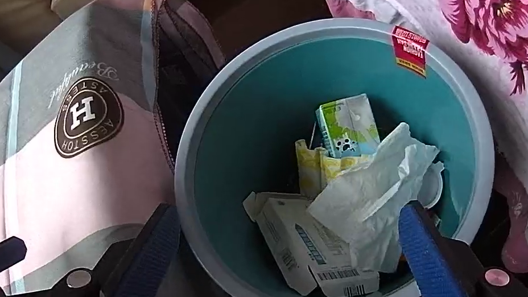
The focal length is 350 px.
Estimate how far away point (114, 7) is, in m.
0.374
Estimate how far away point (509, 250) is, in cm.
35.1
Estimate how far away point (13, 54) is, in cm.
78.2
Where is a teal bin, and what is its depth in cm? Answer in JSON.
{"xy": [236, 148], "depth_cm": 32.6}
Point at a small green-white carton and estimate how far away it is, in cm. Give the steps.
Location: (347, 124)
Edges: (323, 135), (374, 122)
Size in pixels = sqrt((374 - 323)**2 + (135 - 122)**2) = 53 px
Real size ~ 5.2 cm
Depth = focal length * real size / size in pixels = 350 * 5.2 / 53 = 34.3 cm
